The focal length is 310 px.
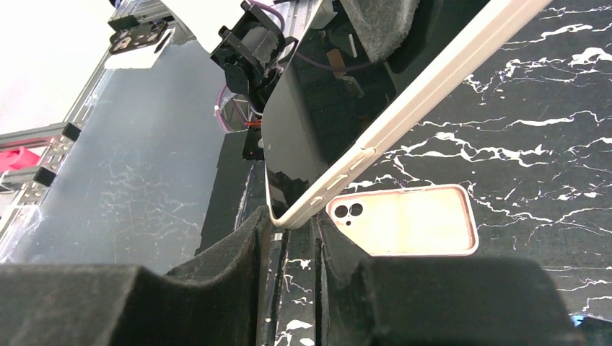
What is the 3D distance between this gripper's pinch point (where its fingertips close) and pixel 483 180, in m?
0.270

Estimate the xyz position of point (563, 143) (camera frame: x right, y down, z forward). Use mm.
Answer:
(271, -35, 326)

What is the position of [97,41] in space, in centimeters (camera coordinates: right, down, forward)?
(-58.5, -37.8, 86.7)

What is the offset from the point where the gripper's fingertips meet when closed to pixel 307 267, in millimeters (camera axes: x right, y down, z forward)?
(8, 84, 198)

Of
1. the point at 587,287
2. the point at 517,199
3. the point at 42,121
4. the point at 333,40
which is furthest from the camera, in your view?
the point at 42,121

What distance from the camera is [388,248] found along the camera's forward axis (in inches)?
12.78

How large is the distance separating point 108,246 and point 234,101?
0.977 ft

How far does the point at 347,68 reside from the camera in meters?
0.103

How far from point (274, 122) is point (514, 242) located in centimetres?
27.1

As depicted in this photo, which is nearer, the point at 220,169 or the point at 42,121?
the point at 220,169

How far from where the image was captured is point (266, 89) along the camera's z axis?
1.420 ft

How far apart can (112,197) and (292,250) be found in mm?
343

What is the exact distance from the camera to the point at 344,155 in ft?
0.324

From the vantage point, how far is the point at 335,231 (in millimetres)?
106

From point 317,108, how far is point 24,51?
95.5cm

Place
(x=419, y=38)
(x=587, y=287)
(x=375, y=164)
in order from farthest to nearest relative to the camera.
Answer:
(x=375, y=164) > (x=587, y=287) > (x=419, y=38)

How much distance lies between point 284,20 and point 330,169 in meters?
0.596

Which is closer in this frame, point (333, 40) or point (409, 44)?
point (409, 44)

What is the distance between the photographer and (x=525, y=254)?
0.286 metres

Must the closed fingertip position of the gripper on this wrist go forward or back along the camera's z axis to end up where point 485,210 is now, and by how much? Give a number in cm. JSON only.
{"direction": "forward", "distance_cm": 16.8}

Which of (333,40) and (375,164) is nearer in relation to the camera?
(333,40)

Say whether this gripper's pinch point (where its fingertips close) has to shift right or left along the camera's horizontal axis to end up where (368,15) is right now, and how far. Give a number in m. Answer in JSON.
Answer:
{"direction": "right", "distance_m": 0.025}

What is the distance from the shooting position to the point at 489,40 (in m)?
0.067

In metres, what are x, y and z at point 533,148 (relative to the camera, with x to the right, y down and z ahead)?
(0.244, -0.029, 0.333)

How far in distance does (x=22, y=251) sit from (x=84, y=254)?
0.493ft

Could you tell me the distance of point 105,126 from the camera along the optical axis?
0.634 m

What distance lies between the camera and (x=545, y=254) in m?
0.281
